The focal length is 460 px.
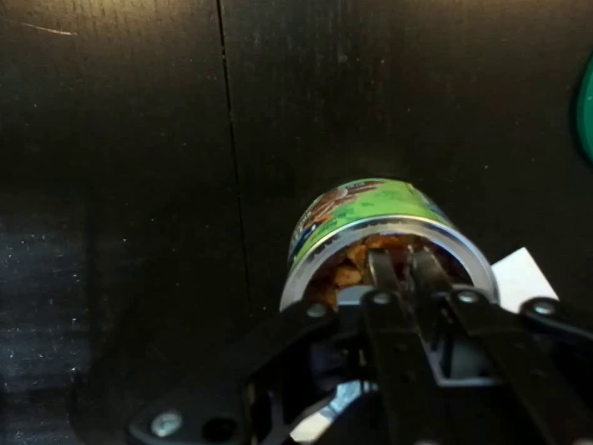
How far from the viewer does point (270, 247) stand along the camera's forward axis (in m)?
0.238

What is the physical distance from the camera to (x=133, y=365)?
0.264m

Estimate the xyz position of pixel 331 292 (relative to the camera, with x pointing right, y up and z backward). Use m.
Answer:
(0.014, -0.029, -0.187)

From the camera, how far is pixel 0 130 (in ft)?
0.735

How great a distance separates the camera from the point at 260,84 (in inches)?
8.34

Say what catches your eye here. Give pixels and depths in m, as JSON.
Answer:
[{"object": "yellow can", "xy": [377, 202], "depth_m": 0.186}]

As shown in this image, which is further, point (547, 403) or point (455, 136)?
point (455, 136)

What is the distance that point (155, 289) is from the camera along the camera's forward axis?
0.248 metres

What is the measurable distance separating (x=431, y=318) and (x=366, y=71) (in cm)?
12.0

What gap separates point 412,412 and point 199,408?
0.130 feet

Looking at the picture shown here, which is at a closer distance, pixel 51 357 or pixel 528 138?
pixel 528 138

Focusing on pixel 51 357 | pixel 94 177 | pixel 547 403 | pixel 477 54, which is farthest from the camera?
pixel 51 357

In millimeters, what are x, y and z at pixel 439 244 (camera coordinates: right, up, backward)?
(53, -8, -168)

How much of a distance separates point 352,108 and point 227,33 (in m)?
0.065

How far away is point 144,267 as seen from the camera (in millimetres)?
244

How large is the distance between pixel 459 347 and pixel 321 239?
2.68 inches

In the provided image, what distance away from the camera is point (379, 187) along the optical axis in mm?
206

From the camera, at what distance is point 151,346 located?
25.9 cm
